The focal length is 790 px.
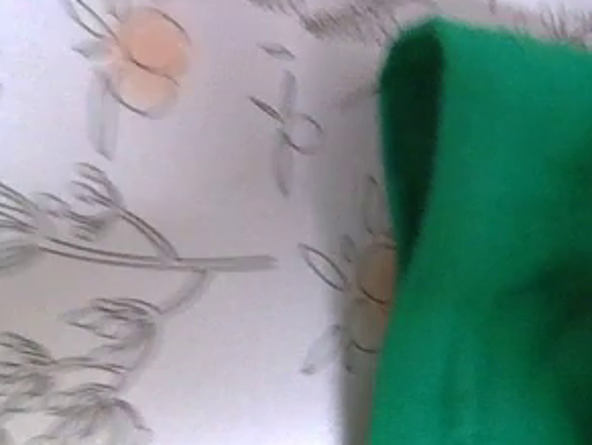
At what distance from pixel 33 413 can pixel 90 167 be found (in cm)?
3.9

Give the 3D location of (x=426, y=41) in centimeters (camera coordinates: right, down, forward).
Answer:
(2.2, -3.0, 13.1)

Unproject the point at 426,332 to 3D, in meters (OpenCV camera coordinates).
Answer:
(0.022, 0.018, 0.130)

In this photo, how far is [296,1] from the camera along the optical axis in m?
0.142

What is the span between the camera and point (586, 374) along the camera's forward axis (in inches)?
5.38

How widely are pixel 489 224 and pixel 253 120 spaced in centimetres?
4.4

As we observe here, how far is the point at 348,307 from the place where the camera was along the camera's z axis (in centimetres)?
14.2

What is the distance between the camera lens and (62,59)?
5.05 inches

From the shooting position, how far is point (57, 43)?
5.04 inches

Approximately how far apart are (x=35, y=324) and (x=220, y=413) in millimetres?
33

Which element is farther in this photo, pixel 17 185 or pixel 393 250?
pixel 393 250

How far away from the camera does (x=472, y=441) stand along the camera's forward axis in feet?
0.430

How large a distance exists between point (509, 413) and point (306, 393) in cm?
3.5

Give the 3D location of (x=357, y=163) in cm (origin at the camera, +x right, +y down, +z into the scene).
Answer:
(1.1, -1.1, 14.4)

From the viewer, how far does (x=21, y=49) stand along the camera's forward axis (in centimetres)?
12.6

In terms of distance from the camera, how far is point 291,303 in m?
0.139

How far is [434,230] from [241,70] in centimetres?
4.4

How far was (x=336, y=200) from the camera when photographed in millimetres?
142
